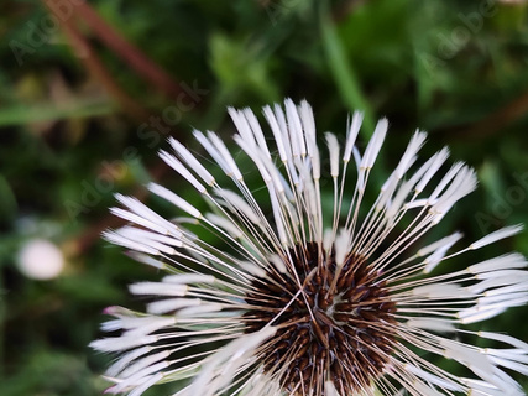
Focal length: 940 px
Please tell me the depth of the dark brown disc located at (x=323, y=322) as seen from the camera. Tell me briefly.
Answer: That's 8.0 cm.
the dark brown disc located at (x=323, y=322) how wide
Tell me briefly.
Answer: It measures about 1.3 cm.
